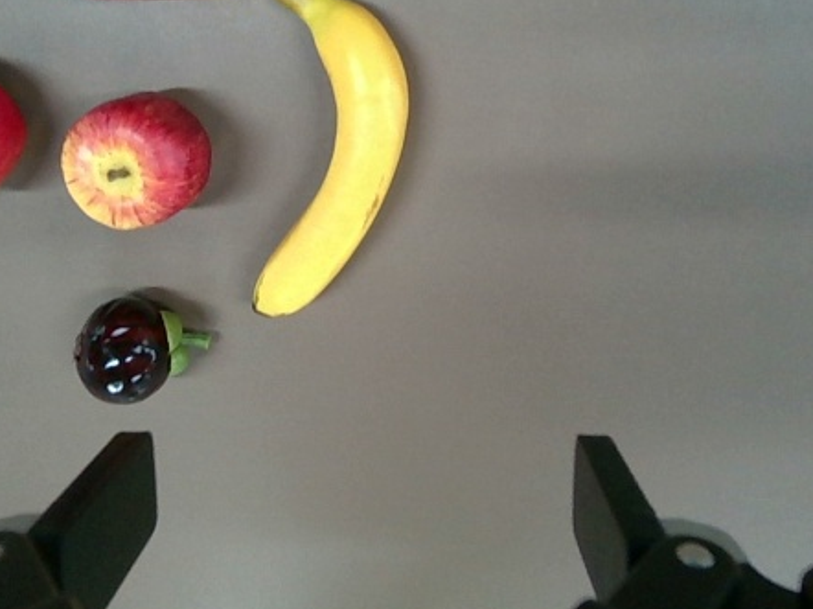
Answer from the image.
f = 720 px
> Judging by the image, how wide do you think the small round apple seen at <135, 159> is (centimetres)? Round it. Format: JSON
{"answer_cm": 7}
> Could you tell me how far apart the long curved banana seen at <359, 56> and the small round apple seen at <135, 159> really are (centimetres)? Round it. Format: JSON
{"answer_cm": 12}
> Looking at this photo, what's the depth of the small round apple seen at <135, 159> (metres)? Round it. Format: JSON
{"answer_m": 0.36}
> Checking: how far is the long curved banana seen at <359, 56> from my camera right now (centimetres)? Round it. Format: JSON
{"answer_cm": 36}
